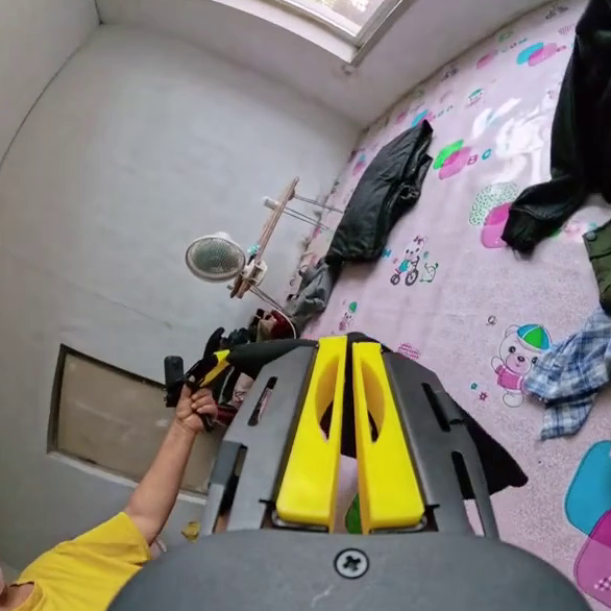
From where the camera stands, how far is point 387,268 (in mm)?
1071

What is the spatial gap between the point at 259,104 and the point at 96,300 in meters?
2.009

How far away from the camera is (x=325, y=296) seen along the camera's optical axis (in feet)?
4.784

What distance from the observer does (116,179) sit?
6.301 feet

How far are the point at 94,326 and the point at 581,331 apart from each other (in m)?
2.669

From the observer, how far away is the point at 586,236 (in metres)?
0.388

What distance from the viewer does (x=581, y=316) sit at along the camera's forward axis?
36.2cm

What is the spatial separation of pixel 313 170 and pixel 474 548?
8.523 feet

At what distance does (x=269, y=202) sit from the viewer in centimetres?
180.8

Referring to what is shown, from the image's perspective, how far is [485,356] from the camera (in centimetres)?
52.9

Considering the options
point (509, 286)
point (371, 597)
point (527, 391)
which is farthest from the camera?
point (509, 286)

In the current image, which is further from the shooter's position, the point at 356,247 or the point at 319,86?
the point at 319,86

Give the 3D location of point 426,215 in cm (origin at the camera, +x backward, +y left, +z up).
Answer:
(-97.2, -42.7, 33.4)

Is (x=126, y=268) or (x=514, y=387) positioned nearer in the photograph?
(x=514, y=387)

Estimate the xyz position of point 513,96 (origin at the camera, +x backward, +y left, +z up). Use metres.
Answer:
(-0.736, -0.712, 0.795)

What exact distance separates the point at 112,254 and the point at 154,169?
70.9 centimetres

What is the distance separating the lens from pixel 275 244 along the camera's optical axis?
2.303 meters

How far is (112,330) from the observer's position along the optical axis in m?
2.025

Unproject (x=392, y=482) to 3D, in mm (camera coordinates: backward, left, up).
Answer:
(-59, -20, -42)

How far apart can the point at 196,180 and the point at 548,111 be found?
220.5cm

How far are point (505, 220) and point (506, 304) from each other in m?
0.247

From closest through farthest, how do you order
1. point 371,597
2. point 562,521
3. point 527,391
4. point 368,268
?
point 371,597, point 562,521, point 527,391, point 368,268
